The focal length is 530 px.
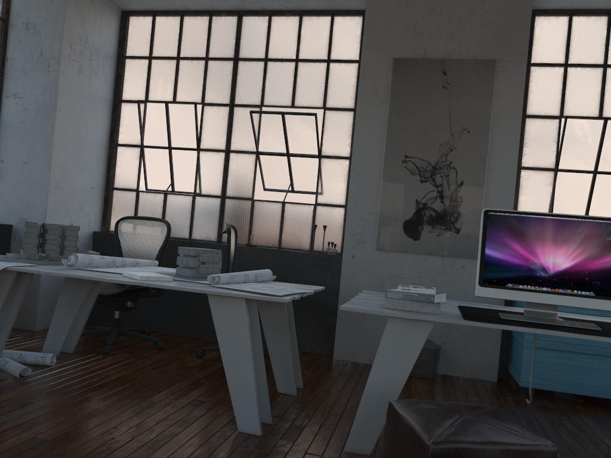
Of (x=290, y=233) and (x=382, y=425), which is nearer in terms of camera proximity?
(x=382, y=425)

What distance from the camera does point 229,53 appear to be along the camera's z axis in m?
5.18

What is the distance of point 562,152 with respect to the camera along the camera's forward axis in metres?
4.47

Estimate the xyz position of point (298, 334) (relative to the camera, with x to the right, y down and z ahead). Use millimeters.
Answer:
(-68, 831, 4819)

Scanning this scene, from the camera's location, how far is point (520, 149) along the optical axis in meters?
4.56

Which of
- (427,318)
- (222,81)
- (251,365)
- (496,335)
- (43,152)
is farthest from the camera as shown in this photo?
(222,81)

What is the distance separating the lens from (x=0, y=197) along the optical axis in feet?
15.4

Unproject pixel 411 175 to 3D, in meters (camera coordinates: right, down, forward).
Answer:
(0.89, -0.57, 4.45)

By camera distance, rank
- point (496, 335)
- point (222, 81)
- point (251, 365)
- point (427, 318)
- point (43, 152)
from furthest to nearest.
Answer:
point (222, 81) > point (43, 152) > point (496, 335) > point (251, 365) > point (427, 318)

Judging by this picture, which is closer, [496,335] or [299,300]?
[496,335]

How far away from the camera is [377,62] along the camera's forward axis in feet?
14.9

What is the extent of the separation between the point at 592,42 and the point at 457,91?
126 centimetres

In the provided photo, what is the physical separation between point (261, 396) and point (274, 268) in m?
2.14

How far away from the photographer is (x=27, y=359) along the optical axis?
3491 millimetres

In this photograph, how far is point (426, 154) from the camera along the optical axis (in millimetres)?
4432

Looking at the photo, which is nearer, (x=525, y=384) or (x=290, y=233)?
(x=525, y=384)

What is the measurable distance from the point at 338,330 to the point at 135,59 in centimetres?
341

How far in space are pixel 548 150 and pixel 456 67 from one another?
1078 millimetres

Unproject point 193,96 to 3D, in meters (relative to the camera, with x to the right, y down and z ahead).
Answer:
(-1.12, -1.46, 5.25)

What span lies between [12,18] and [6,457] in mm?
4096

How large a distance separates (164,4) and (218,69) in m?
0.81

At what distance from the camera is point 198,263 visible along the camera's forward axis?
327cm

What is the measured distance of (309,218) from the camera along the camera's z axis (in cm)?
498
